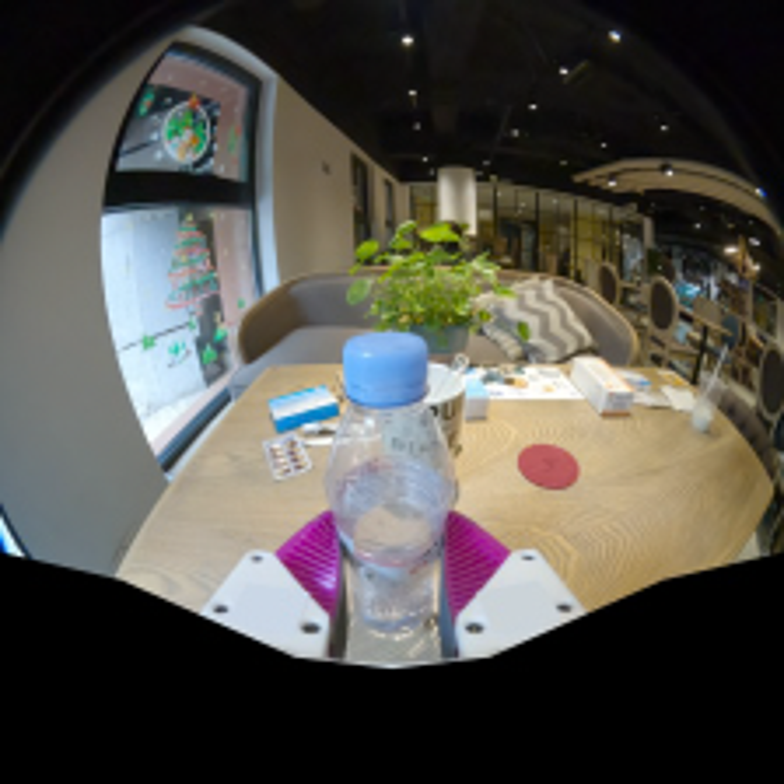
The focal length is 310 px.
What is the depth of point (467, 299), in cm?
48.3
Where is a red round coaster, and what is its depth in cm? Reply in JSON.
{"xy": [547, 463], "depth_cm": 36.0}
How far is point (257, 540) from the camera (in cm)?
26.8
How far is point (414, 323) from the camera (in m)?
0.515
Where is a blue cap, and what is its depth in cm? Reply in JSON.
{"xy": [386, 365], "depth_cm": 8.9}
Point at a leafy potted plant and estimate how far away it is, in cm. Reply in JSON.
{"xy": [428, 281], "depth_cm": 50.0}
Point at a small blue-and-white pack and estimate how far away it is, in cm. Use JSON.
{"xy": [306, 414], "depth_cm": 45.3}
